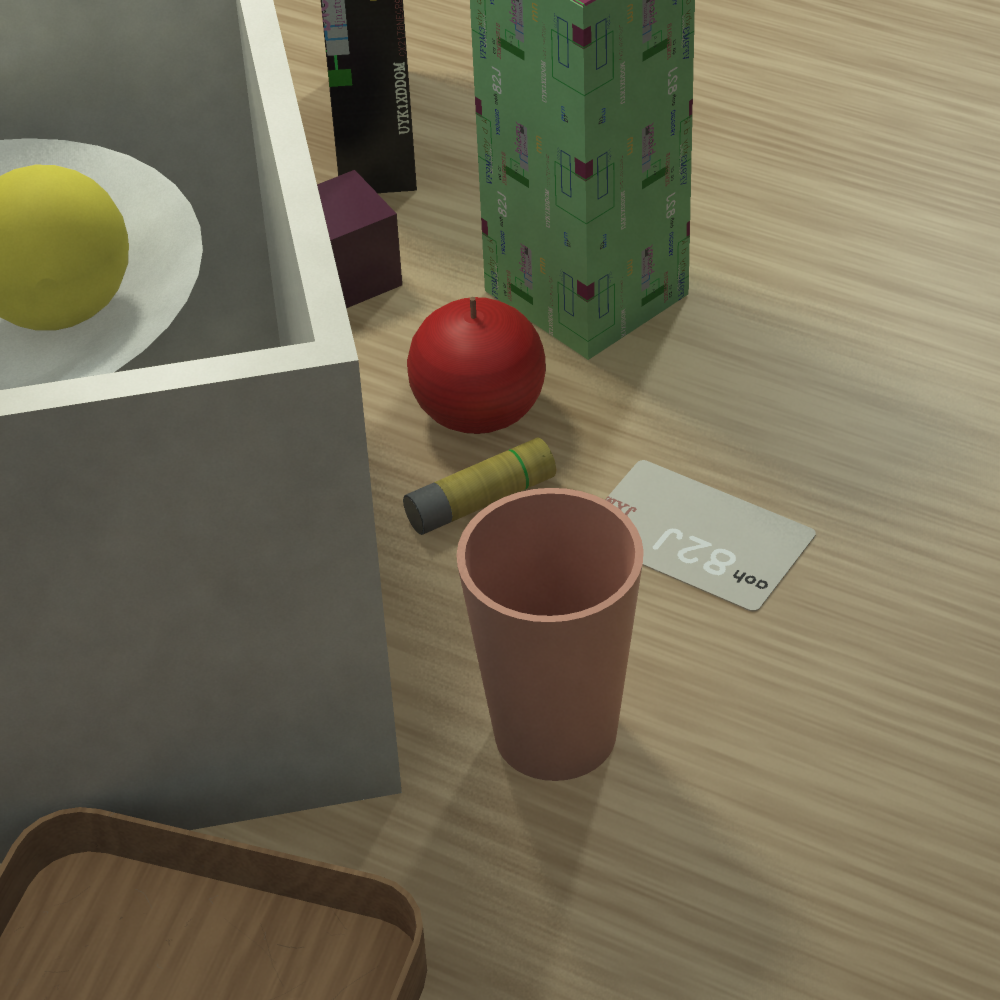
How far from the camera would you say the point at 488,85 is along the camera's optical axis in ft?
3.552

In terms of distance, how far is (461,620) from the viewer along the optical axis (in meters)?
1.025

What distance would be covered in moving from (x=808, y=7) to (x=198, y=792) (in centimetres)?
60.2

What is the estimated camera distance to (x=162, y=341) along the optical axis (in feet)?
3.637

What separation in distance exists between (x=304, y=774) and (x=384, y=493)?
0.568ft

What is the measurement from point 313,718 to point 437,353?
0.208m

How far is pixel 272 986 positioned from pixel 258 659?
11.7 centimetres

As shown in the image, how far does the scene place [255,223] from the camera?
107.4cm

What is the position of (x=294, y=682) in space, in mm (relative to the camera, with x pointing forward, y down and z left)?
(908, 66, 74)

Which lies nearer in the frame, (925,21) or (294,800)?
(294,800)

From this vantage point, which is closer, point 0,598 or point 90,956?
point 0,598

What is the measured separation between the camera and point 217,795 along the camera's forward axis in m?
0.943

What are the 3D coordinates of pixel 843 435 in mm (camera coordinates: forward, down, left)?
(1095, -28, -149)

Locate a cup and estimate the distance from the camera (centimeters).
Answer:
(556, 657), 90.3 centimeters

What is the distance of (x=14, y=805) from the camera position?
3.034ft

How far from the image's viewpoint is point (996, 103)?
4.143 ft

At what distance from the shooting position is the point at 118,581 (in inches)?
33.70

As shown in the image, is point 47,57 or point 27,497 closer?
point 27,497
